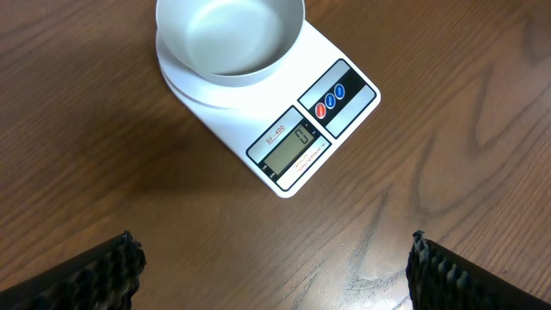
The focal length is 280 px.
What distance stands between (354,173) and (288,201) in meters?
0.073

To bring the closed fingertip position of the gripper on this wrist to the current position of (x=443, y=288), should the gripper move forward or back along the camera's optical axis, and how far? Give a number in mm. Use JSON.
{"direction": "back", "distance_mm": 18}

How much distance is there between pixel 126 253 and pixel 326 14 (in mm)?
322

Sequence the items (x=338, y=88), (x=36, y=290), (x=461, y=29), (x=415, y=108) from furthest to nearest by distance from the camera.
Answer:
(x=461, y=29)
(x=415, y=108)
(x=338, y=88)
(x=36, y=290)

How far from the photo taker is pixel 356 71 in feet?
0.945

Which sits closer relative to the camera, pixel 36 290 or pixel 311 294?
pixel 36 290

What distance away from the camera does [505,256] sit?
11.02 inches

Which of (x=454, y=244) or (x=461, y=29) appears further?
(x=461, y=29)

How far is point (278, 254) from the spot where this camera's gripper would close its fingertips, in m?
0.183

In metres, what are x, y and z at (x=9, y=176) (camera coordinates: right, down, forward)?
(-0.261, 0.020, 0.269)

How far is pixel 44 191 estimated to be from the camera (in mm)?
267

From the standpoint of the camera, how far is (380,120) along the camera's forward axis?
0.300m

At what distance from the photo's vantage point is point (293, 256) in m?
0.268

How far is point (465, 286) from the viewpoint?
0.224ft

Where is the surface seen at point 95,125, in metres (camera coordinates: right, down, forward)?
(-0.187, -0.030, 0.283)

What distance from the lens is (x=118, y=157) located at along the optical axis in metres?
0.278

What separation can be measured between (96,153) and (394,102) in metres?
0.315

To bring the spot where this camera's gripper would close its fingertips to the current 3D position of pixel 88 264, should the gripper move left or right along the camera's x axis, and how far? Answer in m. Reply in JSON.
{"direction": "left", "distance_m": 0.048}

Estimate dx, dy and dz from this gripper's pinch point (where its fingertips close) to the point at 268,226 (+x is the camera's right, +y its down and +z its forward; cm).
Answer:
(-0.9, 3.5, 17.7)

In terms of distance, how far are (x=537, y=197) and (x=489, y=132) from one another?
83 millimetres

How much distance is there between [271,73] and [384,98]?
0.453 ft

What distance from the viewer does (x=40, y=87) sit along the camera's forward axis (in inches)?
11.33

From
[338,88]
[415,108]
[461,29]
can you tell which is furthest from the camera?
[461,29]

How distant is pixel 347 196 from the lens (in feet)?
0.926

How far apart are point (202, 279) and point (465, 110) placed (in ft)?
1.075

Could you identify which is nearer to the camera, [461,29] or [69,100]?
[69,100]

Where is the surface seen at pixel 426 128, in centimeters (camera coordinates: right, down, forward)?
(16.1, -2.9, 30.2)
